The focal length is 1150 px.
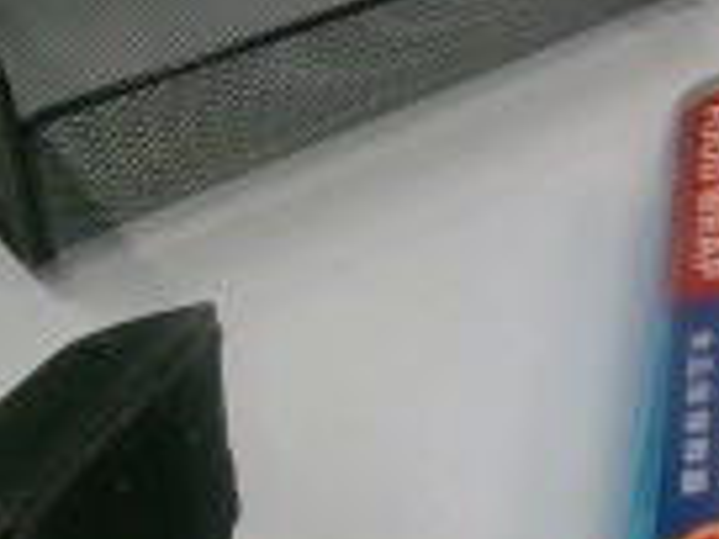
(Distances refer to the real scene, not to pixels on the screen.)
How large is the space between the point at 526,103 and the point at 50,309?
187mm

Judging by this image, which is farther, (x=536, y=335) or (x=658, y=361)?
(x=536, y=335)

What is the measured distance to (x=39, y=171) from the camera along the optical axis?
0.327 m

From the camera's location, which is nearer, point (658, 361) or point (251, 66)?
point (658, 361)

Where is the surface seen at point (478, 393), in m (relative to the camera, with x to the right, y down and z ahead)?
(0.035, 0.036, 0.329)

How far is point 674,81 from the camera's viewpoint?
0.448 m

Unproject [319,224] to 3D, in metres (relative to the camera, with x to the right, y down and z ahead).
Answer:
(-0.011, -0.014, 0.377)

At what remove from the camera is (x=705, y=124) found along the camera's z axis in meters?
0.341

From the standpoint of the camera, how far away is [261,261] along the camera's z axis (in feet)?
1.194

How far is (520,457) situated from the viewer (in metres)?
0.314

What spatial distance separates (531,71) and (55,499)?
393 mm

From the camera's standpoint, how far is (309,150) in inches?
15.87

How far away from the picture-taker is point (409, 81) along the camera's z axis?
0.409 m

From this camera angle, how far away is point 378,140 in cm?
40.9

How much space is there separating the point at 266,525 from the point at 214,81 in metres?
0.130

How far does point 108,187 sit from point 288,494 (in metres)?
0.110

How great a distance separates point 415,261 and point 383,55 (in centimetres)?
7.3

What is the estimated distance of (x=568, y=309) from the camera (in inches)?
13.96

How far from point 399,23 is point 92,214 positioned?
0.113m

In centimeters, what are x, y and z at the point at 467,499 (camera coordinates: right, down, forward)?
(2.9, 6.1, 30.3)
